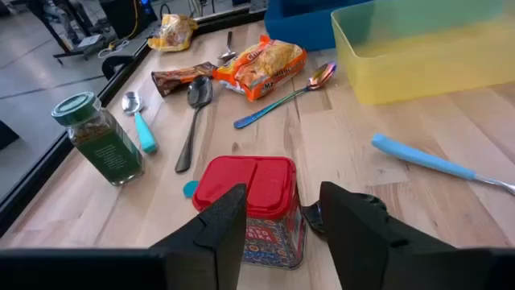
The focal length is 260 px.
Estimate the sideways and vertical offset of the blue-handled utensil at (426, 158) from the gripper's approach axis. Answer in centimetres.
right by 14.1; down by 3.4

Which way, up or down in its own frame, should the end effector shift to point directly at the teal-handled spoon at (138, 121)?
down

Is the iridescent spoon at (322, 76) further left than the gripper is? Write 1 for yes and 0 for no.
0

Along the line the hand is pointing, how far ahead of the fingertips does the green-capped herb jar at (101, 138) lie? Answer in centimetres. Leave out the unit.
16.9

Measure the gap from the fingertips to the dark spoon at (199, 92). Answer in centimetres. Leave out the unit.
34.8

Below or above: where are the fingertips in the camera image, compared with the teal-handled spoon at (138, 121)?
below

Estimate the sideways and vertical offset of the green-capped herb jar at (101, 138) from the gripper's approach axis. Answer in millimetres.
left by 182; down by 31

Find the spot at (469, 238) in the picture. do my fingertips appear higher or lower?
higher

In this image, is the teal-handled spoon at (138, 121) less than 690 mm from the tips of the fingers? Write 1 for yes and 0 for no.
1

